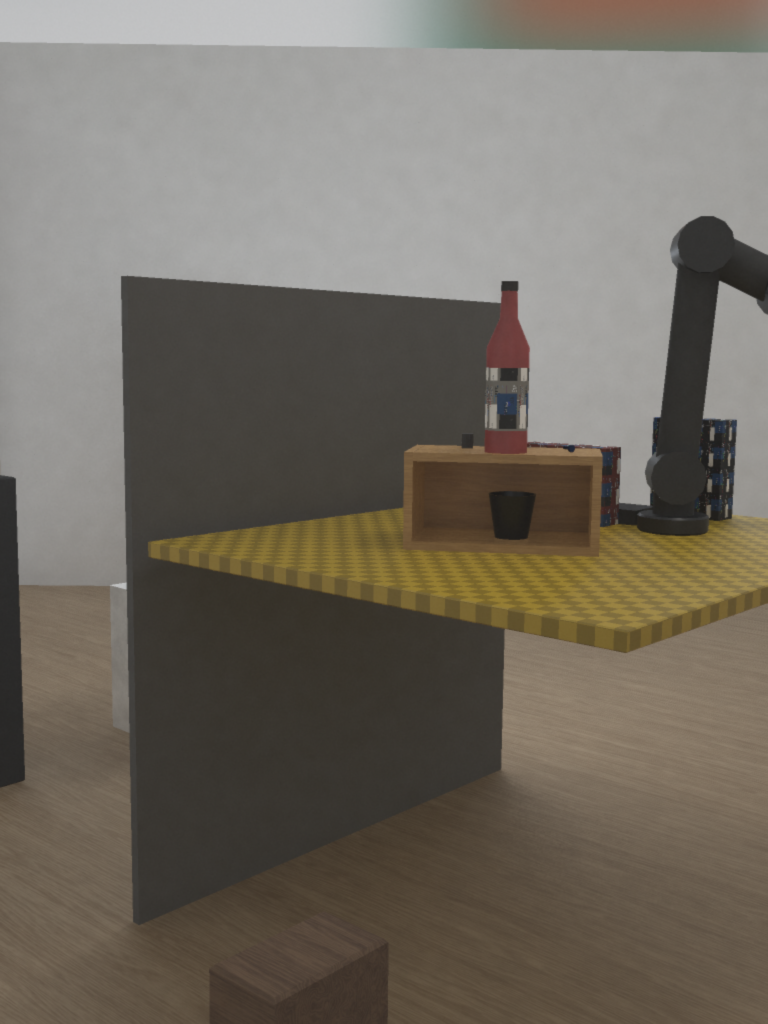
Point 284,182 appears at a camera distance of 17 feet.
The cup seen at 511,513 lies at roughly 7 feet from the camera.
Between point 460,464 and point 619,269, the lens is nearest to point 460,464.
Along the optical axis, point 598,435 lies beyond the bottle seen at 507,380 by 11 feet.
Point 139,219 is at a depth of 17 feet.
